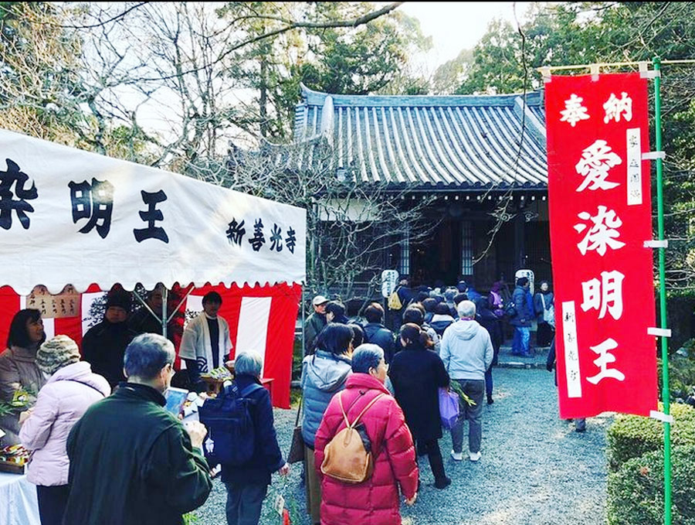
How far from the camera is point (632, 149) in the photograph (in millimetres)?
3039

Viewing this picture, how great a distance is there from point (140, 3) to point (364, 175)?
8653mm

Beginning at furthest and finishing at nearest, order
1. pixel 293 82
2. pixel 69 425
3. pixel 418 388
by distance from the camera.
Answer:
pixel 293 82
pixel 418 388
pixel 69 425

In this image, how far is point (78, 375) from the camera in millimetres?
2908

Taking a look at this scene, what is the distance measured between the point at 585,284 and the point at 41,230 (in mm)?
3051

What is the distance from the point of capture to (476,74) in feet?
84.4

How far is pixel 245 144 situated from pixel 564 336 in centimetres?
881

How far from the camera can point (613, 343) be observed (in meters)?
3.07

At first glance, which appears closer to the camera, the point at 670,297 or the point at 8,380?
the point at 8,380

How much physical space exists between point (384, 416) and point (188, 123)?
777cm

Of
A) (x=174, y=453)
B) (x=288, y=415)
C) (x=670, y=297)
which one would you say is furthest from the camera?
(x=670, y=297)

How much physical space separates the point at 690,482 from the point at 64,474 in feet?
12.2

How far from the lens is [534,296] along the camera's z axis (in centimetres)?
1106

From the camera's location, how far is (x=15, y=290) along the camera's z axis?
266 cm

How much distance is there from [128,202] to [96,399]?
1.19 m

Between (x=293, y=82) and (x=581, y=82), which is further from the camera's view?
(x=293, y=82)

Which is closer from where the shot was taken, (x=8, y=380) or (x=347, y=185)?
(x=8, y=380)

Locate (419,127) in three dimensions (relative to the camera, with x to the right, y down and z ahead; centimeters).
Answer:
(218, -408, 1591)

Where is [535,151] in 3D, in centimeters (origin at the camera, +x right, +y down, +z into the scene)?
(498, -294, 1395)

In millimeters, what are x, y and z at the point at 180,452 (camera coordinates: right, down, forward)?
(-685, 778, 2158)

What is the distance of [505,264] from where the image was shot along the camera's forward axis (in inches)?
506

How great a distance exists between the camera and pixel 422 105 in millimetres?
17031

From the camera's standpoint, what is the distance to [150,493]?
85.5 inches
